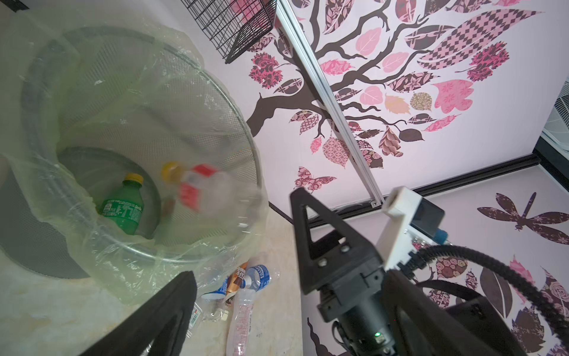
Which way should the yellow cap at (x=133, y=177) slide to get farther from the centre of the photo, left or right? left
Suppose the image is cut in two down the middle and only the left piece is saved. Is the yellow cap at (x=133, y=177) in the saved piece? yes
